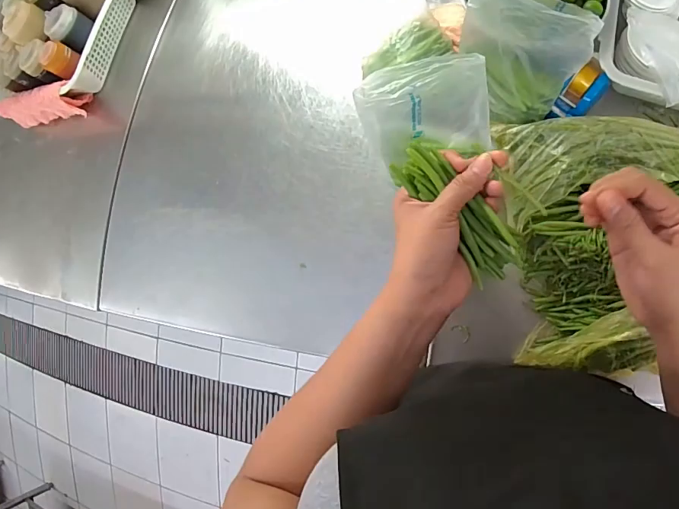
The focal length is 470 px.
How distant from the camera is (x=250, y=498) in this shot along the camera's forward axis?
33.3 cm

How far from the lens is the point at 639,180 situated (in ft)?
0.903

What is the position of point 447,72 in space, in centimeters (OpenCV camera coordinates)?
(9.2, -17.5, 41.7)

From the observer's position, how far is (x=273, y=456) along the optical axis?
0.374 m

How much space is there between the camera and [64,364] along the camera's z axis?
78.73 inches

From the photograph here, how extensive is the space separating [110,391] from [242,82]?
1.740 m

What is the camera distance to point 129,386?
1.845 metres

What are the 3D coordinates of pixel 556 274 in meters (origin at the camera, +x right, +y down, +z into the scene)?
(0.243, 0.021, 0.489)

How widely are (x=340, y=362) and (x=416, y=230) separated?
0.391 ft

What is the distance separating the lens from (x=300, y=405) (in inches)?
14.84

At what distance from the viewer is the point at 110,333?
1.851 m

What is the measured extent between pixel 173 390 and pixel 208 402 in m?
0.193

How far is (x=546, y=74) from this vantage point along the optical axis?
0.425 metres

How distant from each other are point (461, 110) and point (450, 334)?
0.262 meters

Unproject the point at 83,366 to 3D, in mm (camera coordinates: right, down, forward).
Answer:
(-1262, 456, 1951)

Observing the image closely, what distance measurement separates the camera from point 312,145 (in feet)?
2.063
